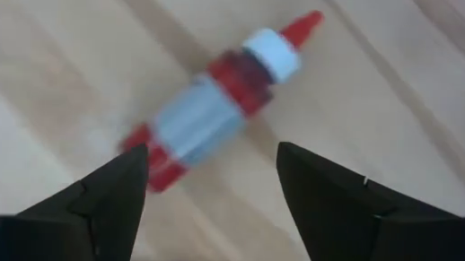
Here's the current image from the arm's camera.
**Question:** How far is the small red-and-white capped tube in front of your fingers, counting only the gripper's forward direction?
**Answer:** Looks like 3 cm.

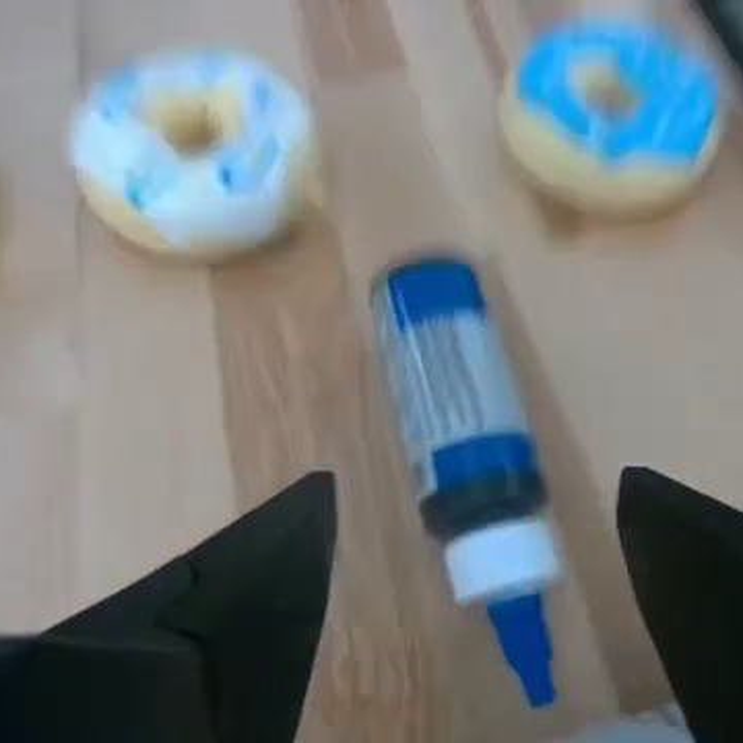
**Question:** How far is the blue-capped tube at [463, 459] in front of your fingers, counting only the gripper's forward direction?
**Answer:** Looks like 5 cm.

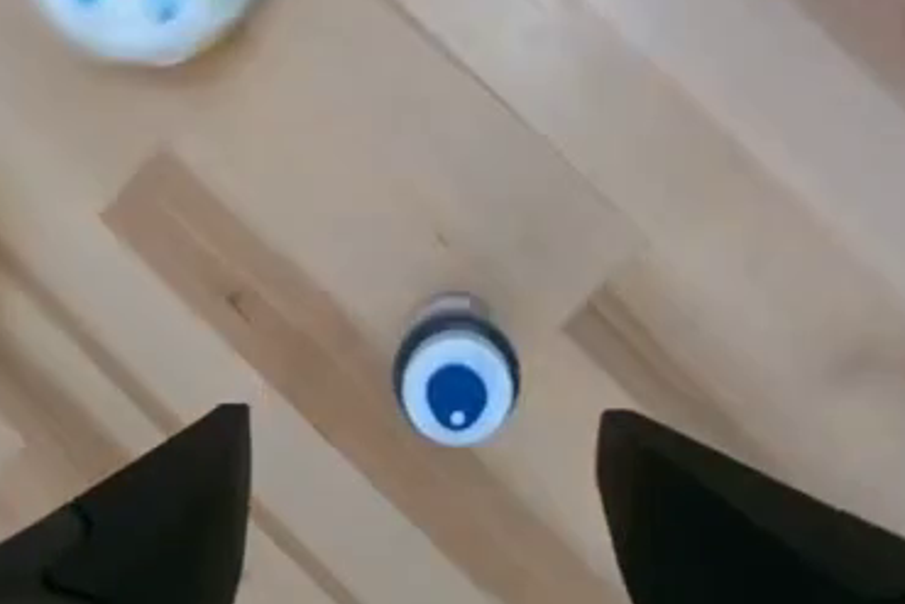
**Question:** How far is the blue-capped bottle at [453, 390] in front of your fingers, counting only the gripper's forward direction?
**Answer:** Looks like 8 cm.

